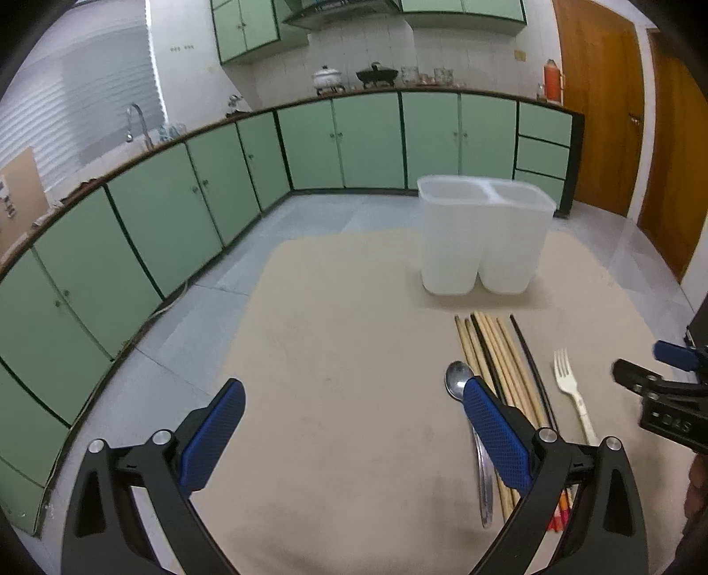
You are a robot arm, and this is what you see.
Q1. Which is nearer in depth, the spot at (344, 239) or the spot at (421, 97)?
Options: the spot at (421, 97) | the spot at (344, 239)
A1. the spot at (344, 239)

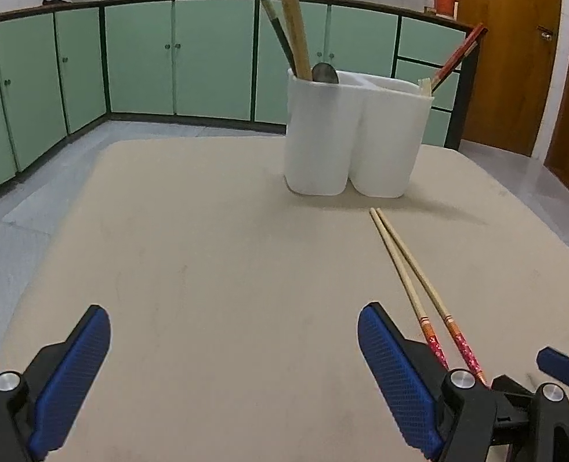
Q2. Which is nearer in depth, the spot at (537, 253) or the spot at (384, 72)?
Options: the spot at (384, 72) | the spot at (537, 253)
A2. the spot at (537, 253)

